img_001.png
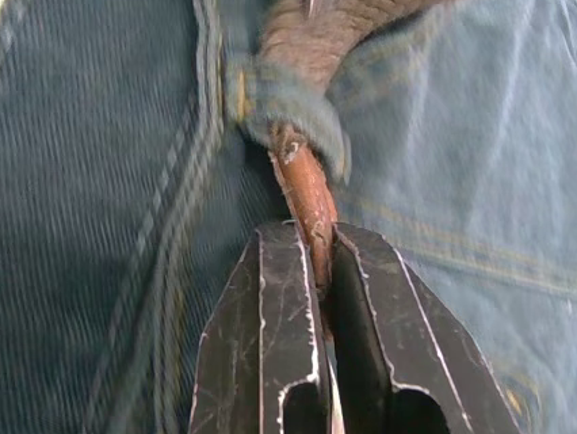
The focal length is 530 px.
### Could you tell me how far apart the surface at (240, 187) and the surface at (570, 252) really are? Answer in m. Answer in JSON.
{"estimate_m": 0.186}

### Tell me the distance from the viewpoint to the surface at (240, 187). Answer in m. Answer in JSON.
{"estimate_m": 0.108}

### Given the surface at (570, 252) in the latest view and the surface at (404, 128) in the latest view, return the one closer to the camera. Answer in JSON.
{"estimate": "surface at (404, 128) in the latest view"}

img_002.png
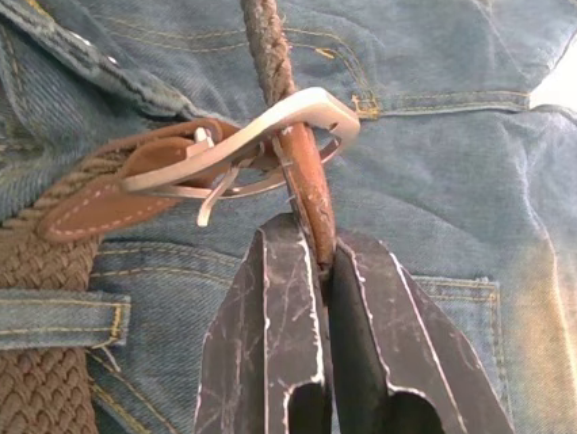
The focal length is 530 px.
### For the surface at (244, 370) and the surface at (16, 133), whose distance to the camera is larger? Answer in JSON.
{"estimate": "surface at (16, 133)"}

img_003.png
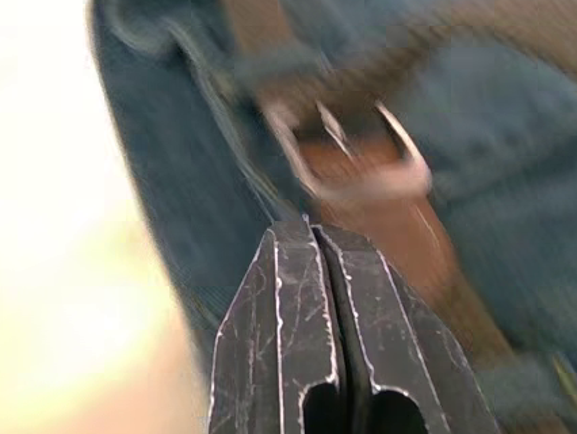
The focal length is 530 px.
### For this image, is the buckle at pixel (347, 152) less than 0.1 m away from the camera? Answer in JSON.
{"estimate": false}

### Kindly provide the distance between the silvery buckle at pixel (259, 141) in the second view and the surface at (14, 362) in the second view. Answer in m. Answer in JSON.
{"estimate_m": 0.075}

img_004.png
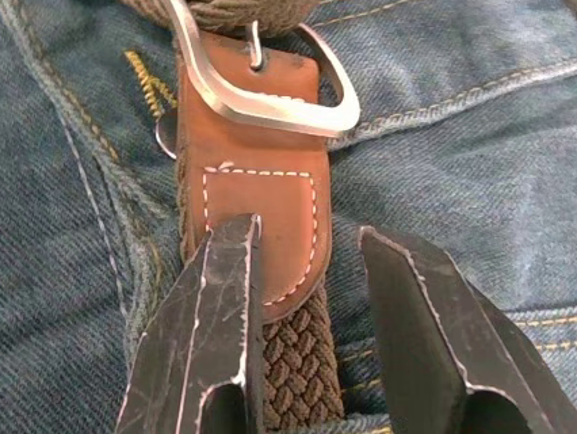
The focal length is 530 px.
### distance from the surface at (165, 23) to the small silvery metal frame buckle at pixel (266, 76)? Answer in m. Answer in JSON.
{"estimate_m": 0.028}

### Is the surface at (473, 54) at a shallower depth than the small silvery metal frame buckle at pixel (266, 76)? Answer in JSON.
{"estimate": false}

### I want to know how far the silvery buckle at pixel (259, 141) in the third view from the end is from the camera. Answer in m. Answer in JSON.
{"estimate_m": 0.094}

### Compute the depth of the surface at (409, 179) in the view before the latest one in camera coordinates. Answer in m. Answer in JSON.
{"estimate_m": 0.134}

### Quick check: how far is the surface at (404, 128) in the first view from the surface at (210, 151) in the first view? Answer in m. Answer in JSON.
{"estimate_m": 0.066}

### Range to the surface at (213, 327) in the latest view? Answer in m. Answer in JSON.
{"estimate_m": 0.068}

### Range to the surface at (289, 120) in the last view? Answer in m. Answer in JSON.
{"estimate_m": 0.097}

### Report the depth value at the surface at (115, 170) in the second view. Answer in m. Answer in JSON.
{"estimate_m": 0.125}

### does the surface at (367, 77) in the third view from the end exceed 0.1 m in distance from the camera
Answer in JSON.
{"estimate": true}

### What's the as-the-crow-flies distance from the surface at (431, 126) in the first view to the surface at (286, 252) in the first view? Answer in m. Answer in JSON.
{"estimate_m": 0.101}

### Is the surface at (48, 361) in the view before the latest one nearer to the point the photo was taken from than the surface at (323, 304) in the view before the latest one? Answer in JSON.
{"estimate": false}

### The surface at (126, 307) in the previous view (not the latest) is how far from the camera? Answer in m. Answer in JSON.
{"estimate_m": 0.159}

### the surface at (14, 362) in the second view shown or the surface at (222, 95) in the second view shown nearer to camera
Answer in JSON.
{"estimate": "surface at (14, 362) in the second view shown"}

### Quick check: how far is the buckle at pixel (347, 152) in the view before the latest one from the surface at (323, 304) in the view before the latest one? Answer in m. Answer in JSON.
{"estimate_m": 0.077}

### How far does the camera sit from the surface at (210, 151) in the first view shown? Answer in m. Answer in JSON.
{"estimate_m": 0.104}

